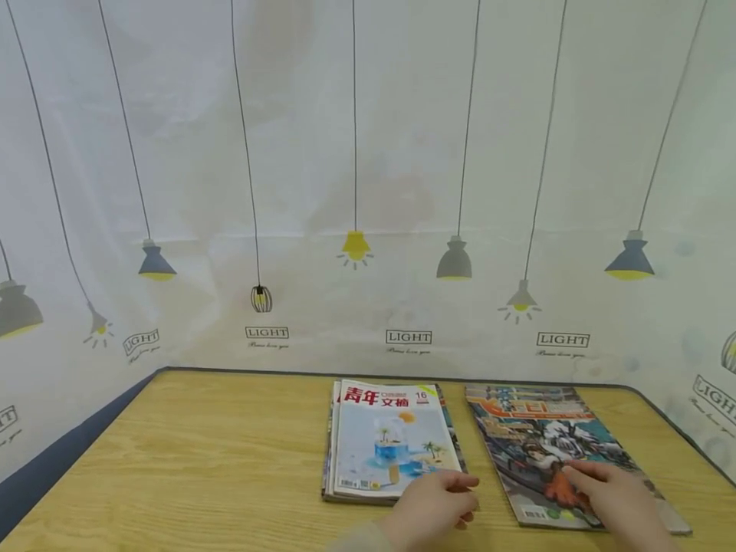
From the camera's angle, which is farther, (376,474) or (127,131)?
(127,131)

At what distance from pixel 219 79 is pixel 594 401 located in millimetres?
926

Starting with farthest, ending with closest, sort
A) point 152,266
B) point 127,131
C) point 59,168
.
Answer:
point 152,266 → point 127,131 → point 59,168

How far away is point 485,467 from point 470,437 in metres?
0.058

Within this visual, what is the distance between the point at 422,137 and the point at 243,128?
1.005 ft

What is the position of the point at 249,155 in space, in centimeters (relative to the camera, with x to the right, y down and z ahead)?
(-20.8, -23.5, 65.6)

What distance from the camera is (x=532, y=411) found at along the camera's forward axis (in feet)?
2.419

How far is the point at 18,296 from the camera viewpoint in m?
0.482

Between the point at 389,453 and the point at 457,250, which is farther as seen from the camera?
the point at 457,250

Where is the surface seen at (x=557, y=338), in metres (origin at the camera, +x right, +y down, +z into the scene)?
(0.362, 0.135, 0.791)

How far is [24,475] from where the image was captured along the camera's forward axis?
549 mm

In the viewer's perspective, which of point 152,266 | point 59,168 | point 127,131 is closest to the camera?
point 59,168

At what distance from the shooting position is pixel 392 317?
0.772 metres

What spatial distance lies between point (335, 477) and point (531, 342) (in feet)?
1.552

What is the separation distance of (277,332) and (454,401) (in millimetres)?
377

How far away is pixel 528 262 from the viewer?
0.742m

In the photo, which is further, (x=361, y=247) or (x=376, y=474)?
(x=361, y=247)

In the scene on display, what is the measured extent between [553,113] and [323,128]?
1.205 feet

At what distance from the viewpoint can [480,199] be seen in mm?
709

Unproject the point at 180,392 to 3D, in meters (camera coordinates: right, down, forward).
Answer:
(-0.390, 0.269, 0.762)

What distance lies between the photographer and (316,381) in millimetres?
811

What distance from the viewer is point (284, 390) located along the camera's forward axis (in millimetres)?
785

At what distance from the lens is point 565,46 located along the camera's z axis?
61.3 cm
